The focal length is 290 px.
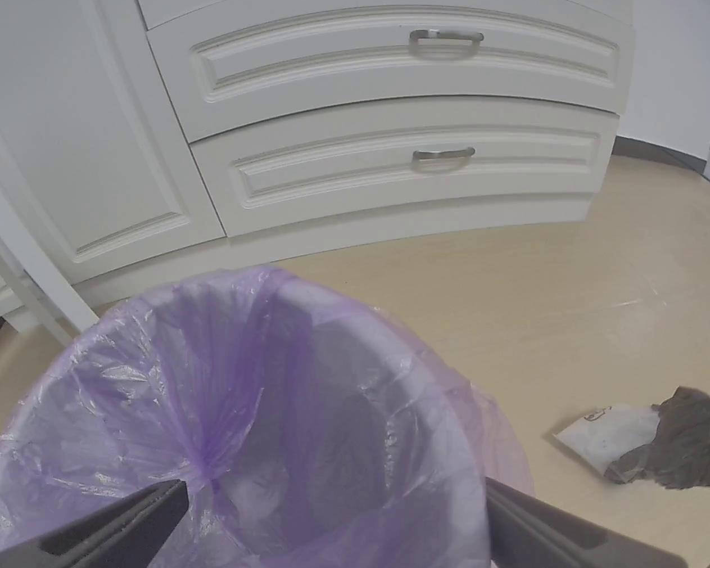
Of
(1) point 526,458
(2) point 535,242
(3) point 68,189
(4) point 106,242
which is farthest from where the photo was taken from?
(2) point 535,242

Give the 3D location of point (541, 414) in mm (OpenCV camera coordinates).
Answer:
(233, 147, 303)

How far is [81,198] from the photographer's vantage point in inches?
15.28

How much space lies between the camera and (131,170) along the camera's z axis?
1.288 ft

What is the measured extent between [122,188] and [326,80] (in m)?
0.373

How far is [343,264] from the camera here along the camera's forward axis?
552 millimetres

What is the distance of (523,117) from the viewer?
45.2 centimetres

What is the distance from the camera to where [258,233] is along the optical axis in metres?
0.530

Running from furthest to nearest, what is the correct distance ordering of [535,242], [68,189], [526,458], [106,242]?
[535,242]
[106,242]
[68,189]
[526,458]

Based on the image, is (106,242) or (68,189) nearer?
(68,189)

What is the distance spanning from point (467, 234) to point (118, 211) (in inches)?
26.47

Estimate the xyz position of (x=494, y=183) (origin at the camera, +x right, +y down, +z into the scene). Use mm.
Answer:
(265, -194, 531)

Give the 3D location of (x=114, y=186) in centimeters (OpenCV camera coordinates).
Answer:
(-40.2, -18.7, 40.0)

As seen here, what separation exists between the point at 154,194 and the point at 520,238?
69.8 centimetres

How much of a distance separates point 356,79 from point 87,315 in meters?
0.459

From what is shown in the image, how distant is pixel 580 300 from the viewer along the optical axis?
17.32 inches

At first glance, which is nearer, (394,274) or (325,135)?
(325,135)

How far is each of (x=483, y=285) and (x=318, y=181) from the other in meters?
0.323

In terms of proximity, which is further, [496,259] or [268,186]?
[496,259]

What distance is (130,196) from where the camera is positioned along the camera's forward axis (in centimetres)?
41.8

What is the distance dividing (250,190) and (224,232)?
0.317 ft

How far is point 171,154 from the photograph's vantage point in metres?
0.398

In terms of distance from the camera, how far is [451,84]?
406 mm
